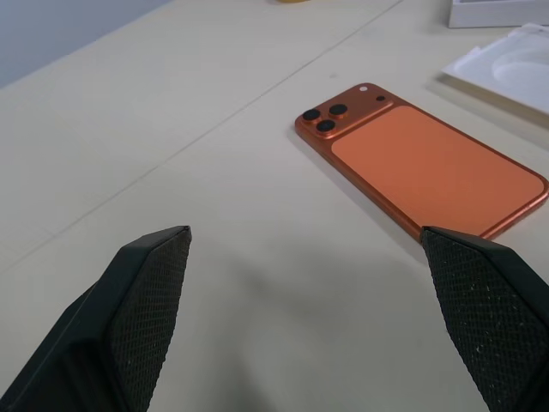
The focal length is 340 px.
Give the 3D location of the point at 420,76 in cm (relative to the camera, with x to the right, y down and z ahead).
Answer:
(11.6, -10.6, 26.7)

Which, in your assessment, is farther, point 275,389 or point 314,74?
point 314,74

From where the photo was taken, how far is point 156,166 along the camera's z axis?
272 millimetres

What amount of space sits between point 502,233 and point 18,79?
62.4cm

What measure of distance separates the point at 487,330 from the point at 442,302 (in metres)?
0.020

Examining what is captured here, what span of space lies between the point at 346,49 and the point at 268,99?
97 mm

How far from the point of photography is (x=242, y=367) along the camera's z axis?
141mm

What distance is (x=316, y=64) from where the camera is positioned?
1.039 feet

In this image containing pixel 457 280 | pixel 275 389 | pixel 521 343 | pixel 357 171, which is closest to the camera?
pixel 521 343

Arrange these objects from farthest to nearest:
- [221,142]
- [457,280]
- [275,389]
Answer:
[221,142] > [275,389] > [457,280]

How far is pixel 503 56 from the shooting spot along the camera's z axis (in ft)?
0.839

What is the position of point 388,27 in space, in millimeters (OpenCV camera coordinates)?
(112, -180, 331)

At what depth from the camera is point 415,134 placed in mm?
216

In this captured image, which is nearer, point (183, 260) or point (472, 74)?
point (183, 260)

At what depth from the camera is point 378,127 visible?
0.229 m

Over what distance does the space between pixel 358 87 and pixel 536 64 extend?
12.6 centimetres

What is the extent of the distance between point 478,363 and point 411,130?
0.572 feet

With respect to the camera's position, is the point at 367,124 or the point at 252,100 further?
the point at 252,100

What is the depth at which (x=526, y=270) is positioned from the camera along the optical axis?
0.068 metres

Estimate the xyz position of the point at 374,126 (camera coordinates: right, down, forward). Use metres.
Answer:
(0.068, -0.057, 0.230)

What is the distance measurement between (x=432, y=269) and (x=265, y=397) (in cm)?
8.4

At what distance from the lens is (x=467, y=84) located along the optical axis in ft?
0.815

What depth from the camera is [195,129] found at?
0.294 meters
